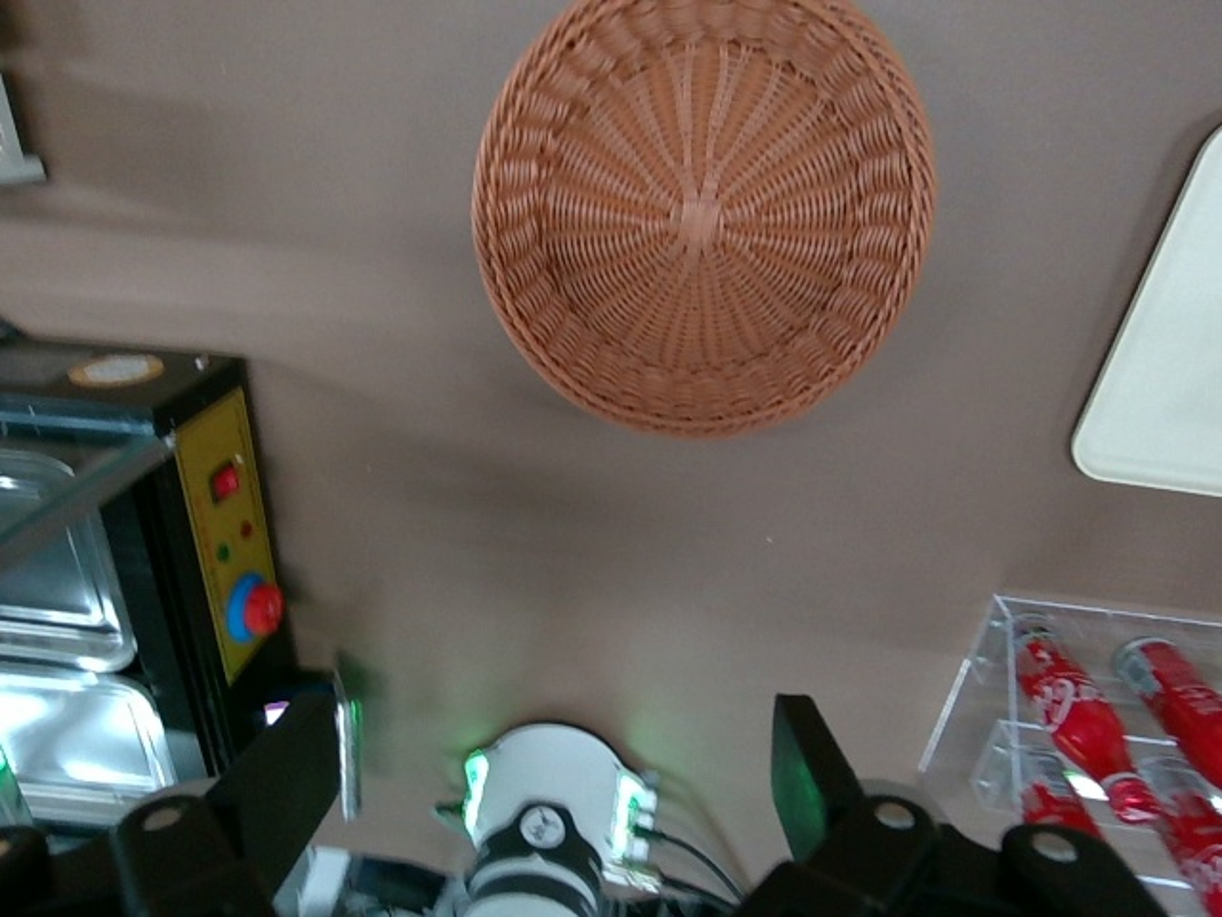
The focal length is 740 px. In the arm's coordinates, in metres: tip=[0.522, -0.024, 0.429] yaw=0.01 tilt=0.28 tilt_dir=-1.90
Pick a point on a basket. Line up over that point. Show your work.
Basket: at (705, 213)
Going straight down, the gripper lands at: (648, 303)
Error right in the picture ≈ 0.039 m
Error up in the picture ≈ 0.063 m
Picture right, in the arm's axes = (cos(yaw), sin(yaw)) = (cos(0.01), sin(0.01)) = (1.000, 0.010)
Picture up, in the arm's axes = (-sin(yaw), cos(yaw)) = (-0.010, 1.000)
Move = error right * picture right + error up * picture up = 0.039 * (1.000, 0.010) + 0.063 * (-0.010, 1.000) = (0.038, 0.063) m
Goal = tip + move = (0.522, -0.024) + (0.038, 0.063) = (0.560, 0.039) m
Length of the move = sqrt(0.038^2 + 0.063^2) = 0.074 m
Lined up before moving (within 0.02 m)? 0.074 >= 0.02, so no
